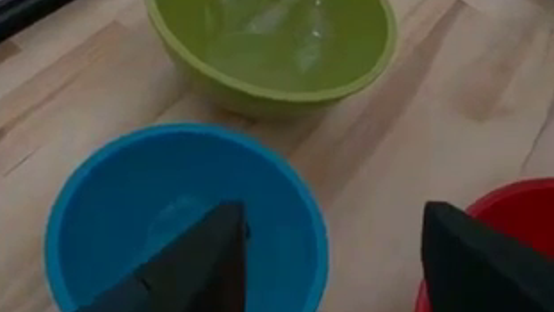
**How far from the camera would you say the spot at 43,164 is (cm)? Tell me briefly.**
In this image, the depth of the spot at 43,164 is roughly 39.9 centimeters.

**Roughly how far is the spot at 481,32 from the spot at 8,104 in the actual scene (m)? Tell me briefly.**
Between the spot at 481,32 and the spot at 8,104, the distance is 0.471 meters.

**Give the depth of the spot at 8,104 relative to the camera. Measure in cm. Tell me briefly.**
From the viewpoint of this photo, the spot at 8,104 is 41.9 centimeters away.

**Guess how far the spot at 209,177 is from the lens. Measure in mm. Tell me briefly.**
From where the picture was taken, the spot at 209,177 is about 384 millimeters away.

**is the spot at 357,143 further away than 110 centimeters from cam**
No.

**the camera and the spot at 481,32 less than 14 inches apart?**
No.

